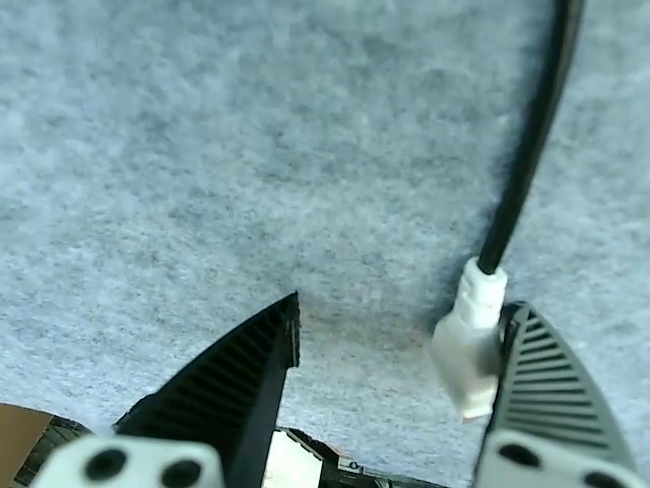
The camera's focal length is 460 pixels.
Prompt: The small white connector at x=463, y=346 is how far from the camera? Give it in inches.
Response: ~4 inches

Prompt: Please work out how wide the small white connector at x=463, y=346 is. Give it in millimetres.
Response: ~17 millimetres

